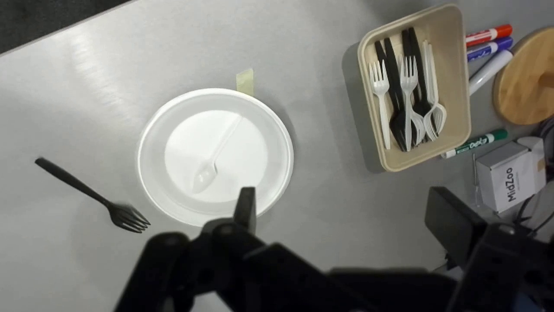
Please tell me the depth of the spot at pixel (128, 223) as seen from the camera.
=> 19.0 inches
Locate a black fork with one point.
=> (121, 214)
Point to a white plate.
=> (252, 169)
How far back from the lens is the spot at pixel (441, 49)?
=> 18.0 inches
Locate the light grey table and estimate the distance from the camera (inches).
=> (316, 99), 18.7 inches
